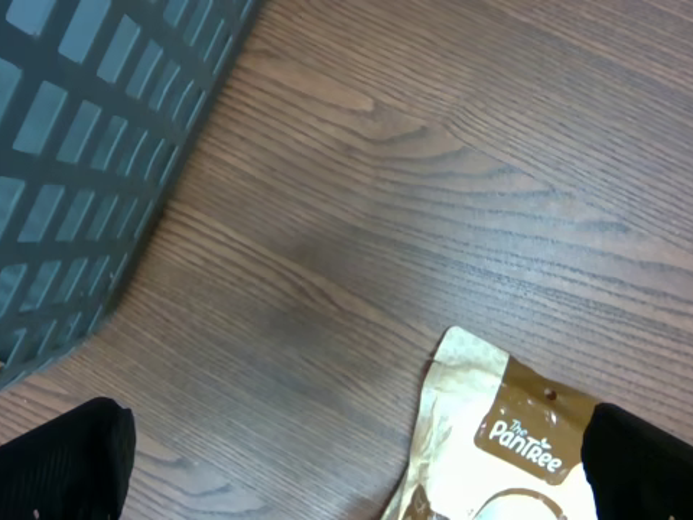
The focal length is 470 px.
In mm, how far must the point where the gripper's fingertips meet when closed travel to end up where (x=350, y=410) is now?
237

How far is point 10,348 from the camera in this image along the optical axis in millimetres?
216

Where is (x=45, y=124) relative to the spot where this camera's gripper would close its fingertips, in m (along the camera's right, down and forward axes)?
(-0.107, -0.082, 0.071)

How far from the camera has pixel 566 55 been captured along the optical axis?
0.997 feet

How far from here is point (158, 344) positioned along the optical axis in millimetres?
334

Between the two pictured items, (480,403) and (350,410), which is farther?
(350,410)

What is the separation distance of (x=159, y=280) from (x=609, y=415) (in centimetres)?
30.6

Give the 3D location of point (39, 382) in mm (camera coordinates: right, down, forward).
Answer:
(-225, 90, 342)

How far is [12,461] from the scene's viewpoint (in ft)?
0.221

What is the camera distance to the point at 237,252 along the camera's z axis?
0.327 meters

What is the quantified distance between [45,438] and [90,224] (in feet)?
0.577

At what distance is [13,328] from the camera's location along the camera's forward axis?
20.9cm

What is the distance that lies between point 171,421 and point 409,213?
0.223 metres

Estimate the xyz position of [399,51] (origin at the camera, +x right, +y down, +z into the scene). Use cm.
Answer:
(3.5, -14.0, 31.4)

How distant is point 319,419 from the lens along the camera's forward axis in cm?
32.4

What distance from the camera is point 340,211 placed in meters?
0.319

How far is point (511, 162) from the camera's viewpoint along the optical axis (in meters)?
0.308

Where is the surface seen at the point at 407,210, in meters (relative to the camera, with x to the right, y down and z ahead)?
(0.041, -0.033, 0.315)

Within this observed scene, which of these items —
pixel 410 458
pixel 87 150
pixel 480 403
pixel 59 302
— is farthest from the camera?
pixel 410 458

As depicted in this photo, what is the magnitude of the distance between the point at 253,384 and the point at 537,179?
0.779 feet

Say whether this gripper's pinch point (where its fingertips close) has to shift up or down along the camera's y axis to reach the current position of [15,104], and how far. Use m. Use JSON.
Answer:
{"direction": "up", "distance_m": 0.084}

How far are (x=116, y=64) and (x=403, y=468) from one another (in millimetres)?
288

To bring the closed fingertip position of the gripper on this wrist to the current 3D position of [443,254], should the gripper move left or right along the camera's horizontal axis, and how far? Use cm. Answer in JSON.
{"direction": "right", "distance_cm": 6.5}

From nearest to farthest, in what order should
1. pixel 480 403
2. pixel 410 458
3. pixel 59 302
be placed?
pixel 59 302
pixel 480 403
pixel 410 458

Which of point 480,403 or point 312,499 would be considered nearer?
point 480,403

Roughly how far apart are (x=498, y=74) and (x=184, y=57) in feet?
0.648

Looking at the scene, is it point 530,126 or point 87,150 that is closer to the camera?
point 87,150
